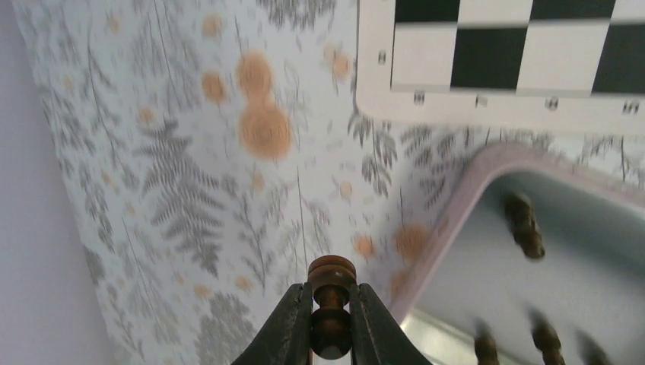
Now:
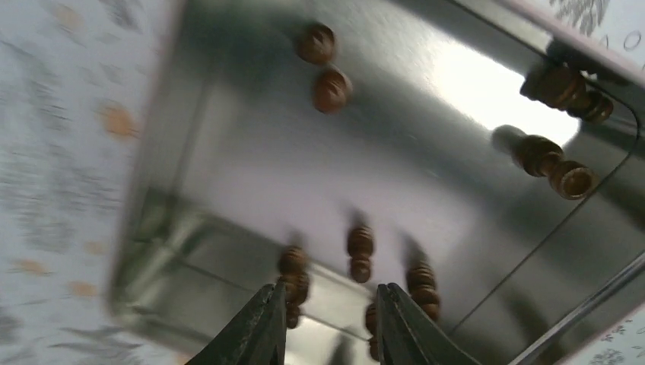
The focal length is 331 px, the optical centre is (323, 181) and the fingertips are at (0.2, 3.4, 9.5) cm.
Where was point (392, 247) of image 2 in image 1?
[573, 345]
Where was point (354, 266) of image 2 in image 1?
[547, 362]
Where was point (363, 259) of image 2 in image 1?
[555, 357]
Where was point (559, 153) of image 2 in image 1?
out of view
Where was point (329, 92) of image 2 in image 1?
[536, 246]
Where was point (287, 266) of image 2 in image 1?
[483, 354]
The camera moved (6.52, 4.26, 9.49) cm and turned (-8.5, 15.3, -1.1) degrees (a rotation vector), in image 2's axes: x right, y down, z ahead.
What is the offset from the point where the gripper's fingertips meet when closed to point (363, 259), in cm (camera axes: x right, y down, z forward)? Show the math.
Match in image 1: (555, 357)
Lens distortion: small
Without the rotation = (555, 357) rotated by (8.5, -15.3, 1.1) degrees = (430, 284)
Disparity in x = 430 - 363 = 67 px
Pixels from centre = 430 - 323 = 107 px
Depth = (focal length * move right - pixels from centre * move ahead) / disparity = (331 * 6.52 - 107 * 9.49) / 67 = (2158.12 - 1015.43) / 67 = 1142.69 / 67 = 17.1 cm
Right of the camera = (x - centre x) * depth / focal length = (363 - 323) * 17.1 / 331 = 2.1 cm
Down from the camera = (y - centre y) * depth / focal length = (259 - 181) * 17.1 / 331 = 4.0 cm
Offset = (right, down, depth) - fingertips = (2.1, 4.0, 17.1) - (0.2, 3.4, 9.5) = (1.9, 0.6, 7.6) cm
If I closed now, would that point be between the fingertips? no
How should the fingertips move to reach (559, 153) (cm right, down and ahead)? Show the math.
Match in image 1: out of view, so can't triangulate
Estimated depth ≈ 13.6 cm
Right of the camera = (x - centre x) * depth / focal length = (559 - 323) * 13.6 / 331 = 9.7 cm
Down from the camera = (y - centre y) * depth / focal length = (153 - 181) * 13.6 / 331 = -1.2 cm
Offset = (right, down, depth) - fingertips = (9.7, -1.2, 13.6) - (0.2, 3.4, 9.5) = (9.5, -4.6, 4.1) cm
If I closed now, would that point be between the fingertips? no
